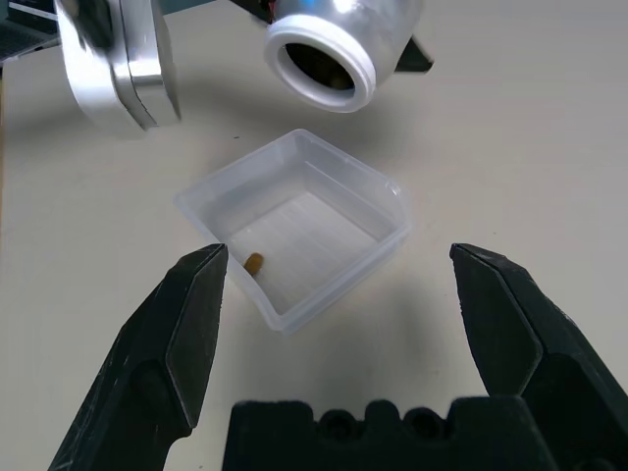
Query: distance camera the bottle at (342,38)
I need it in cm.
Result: 14.8 cm
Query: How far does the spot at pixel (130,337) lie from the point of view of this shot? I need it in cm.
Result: 8.2 cm
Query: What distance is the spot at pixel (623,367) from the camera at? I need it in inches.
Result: 6.6 in
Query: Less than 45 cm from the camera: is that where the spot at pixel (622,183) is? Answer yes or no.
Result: yes
